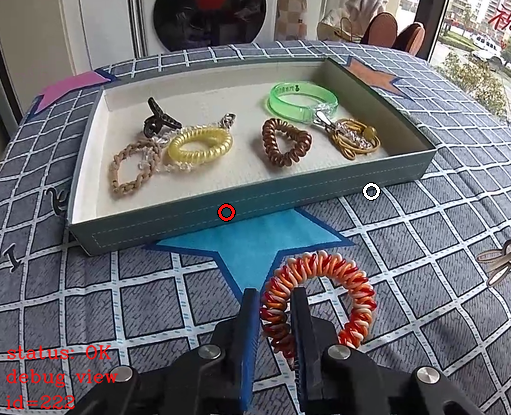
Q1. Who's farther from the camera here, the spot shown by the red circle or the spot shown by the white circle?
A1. spot shown by the white circle

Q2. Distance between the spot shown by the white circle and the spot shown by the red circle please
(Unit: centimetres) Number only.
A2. 12.1

